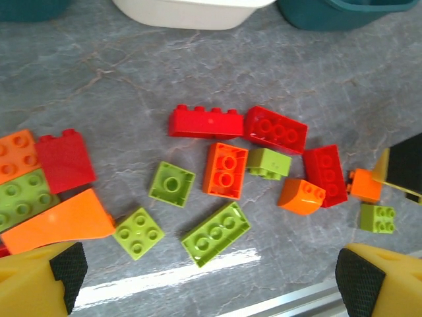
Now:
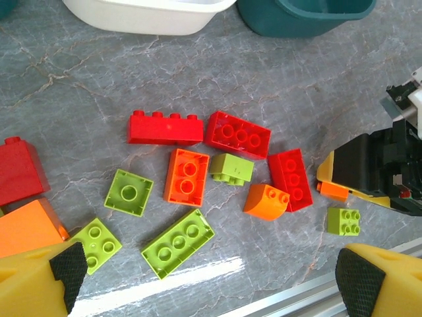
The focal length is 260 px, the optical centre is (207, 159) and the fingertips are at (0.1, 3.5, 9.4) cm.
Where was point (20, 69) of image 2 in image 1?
[71, 64]
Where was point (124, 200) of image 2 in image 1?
[167, 191]
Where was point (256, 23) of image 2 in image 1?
[295, 16]
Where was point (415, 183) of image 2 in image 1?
out of view
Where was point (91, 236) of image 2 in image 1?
[137, 224]
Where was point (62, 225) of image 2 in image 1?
[109, 213]
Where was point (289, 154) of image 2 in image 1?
[325, 149]
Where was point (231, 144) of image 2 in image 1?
[269, 139]
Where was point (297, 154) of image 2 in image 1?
[333, 150]
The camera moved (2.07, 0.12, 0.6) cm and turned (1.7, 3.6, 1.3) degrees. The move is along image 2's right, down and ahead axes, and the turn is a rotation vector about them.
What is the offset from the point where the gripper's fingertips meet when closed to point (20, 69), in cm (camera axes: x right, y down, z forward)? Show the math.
Same point in image 1: (71, 64)
Lens distortion: small
Corrected for the turn = (71, 64) rotated by (-1.7, -3.6, -1.3) degrees = (49, 73)
Disparity in x = 49 - 20 = 29 px
Pixels from centre = 49 - 207 = -158 px
Depth = (focal length * move right - pixels from centre * move ahead) / disparity = (260 * 2.07 - (-158) * 0.6) / 29 = (538.2 - (-94.8)) / 29 = 633 / 29 = 21.8 cm
Right of the camera ~ -15.9 cm
Down from the camera ~ -7.6 cm
From the fingertips = (right, down, depth) - fingertips = (-15.9, -7.6, 21.8) - (0.1, 3.5, 9.4) = (-16.0, -11.1, 12.4) cm
If I closed now, would that point be between the fingertips? no
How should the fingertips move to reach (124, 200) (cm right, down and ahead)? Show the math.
Same point in image 1: (167, 191)
Lens distortion: small
Corrected for the turn = (167, 191) rotated by (-1.7, -3.6, -1.3) degrees = (151, 200)
Disparity in x = 151 - 124 = 27 px
Pixels from centre = 151 - 207 = -56 px
Depth = (focal length * move right - pixels from centre * move ahead) / disparity = (260 * 2.07 - (-56) * 0.6) / 27 = (538.2 - (-33.6)) / 27 = 571.8 / 27 = 21.2 cm
Right of the camera = (x - centre x) * depth / focal length = (124 - 207) * 21.2 / 260 = -6.8 cm
Down from the camera = (y - centre y) * depth / focal length = (200 - 159) * 21.2 / 260 = 3.3 cm
From the fingertips = (right, down, depth) - fingertips = (-6.8, 3.3, 21.2) - (0.1, 3.5, 9.4) = (-6.9, -0.2, 11.8) cm
If I closed now, would that point be between the fingertips? no
